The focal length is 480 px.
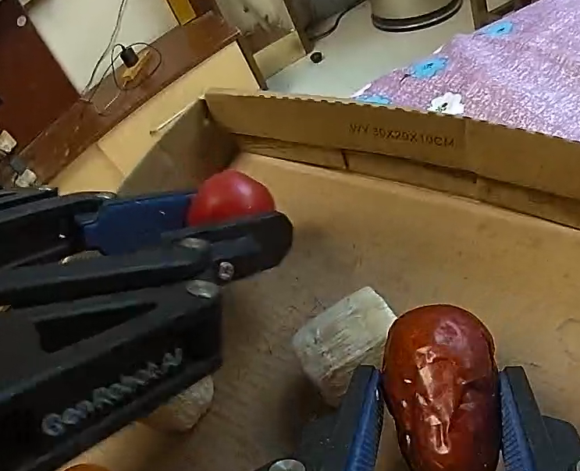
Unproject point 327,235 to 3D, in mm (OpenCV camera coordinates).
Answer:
(15, 0, 189)

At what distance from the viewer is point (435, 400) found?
98 millimetres

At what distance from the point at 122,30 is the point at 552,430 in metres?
2.03

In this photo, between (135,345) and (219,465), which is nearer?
(135,345)

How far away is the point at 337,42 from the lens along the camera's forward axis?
1.89m

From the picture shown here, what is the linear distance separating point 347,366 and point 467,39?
8.03 inches

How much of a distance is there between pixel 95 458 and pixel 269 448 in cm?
8.0

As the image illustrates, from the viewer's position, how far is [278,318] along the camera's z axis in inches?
6.90

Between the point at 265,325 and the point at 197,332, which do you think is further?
the point at 265,325

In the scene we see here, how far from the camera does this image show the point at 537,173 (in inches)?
5.65

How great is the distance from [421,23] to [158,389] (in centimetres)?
190.8

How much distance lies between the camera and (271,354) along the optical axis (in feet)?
0.55

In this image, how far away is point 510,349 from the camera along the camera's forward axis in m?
0.14

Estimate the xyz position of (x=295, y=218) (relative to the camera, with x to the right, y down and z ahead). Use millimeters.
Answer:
(2, -7, 201)

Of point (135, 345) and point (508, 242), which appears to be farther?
point (508, 242)

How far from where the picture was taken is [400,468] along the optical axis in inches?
5.04

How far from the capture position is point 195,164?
22.7 cm

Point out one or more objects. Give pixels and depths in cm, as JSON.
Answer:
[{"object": "dark red jujube", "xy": [441, 398], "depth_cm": 9.7}]
